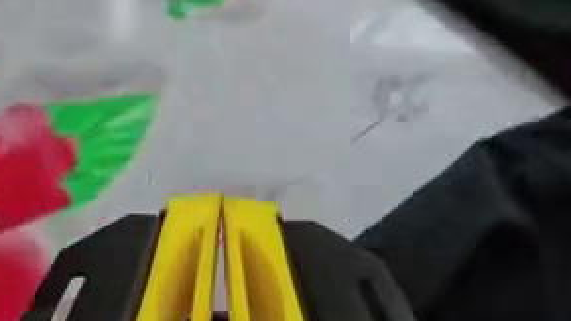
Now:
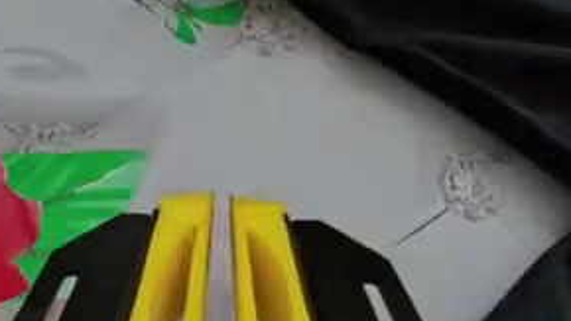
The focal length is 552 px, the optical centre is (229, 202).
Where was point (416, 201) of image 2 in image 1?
[368, 117]
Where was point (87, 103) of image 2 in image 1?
[111, 66]
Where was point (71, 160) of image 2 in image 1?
[101, 106]
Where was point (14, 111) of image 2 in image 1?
[56, 77]
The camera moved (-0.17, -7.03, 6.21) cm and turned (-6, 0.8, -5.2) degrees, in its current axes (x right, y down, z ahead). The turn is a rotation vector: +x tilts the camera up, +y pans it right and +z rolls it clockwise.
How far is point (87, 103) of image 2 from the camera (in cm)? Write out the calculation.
Match in image 1: (111, 66)
Lens distortion: small
Corrected for the turn = (111, 66) rotated by (6, -0.8, 5.2) degrees = (115, -9)
Disparity in y = -9 − 103 = -112 px
Pixels from centre = -9 − 202 = -211 px
Depth = (focal length × move down − pixels from centre × move ahead) / disparity = (552 × (-7.03) − (-211) × 6.21) / (-112) = (-3880.56 − (-1310.31)) / (-112) = -2570.25 / (-112) = 22.9 cm
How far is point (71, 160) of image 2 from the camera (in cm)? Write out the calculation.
Match in image 1: (101, 106)
Lens distortion: small
Corrected for the turn = (101, 106) rotated by (6, -0.8, 5.2) degrees = (102, 33)
Disparity in y = 33 − 160 = -127 px
Pixels from centre = 33 − 202 = -169 px
Depth = (focal length × move down − pixels from centre × move ahead) / disparity = (552 × (-7.03) − (-169) × 6.21) / (-127) = (-3880.56 − (-1049.49)) / (-127) = -2831.07 / (-127) = 22.3 cm
